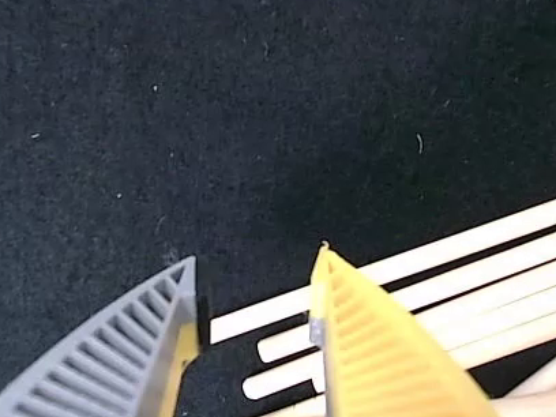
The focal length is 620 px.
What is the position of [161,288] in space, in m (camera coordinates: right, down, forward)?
(-0.022, 0.015, 0.116)

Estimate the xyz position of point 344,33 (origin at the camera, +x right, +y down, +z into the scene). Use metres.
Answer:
(0.016, -0.041, 0.146)

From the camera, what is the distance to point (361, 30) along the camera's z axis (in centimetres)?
14.6

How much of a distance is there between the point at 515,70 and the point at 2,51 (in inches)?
4.82

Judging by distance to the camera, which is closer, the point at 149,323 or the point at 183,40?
the point at 149,323

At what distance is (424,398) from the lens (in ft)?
0.310

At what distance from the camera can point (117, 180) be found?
0.150 meters

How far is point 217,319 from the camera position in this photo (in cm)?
15.7

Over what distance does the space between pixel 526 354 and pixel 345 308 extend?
6.7 centimetres

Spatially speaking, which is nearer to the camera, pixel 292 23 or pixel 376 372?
pixel 376 372

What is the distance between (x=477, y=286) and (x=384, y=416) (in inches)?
2.85

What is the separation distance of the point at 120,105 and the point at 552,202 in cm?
10.6

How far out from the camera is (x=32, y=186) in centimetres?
15.0

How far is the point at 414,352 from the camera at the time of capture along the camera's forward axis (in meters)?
0.104

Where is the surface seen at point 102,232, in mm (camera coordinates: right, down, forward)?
(-44, 6, 152)

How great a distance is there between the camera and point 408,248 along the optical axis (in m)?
0.155

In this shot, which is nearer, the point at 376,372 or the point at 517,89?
the point at 376,372

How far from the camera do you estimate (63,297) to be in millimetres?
155

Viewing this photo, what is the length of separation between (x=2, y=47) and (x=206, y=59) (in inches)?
1.95

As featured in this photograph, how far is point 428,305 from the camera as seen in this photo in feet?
0.513

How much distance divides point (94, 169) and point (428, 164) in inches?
3.20
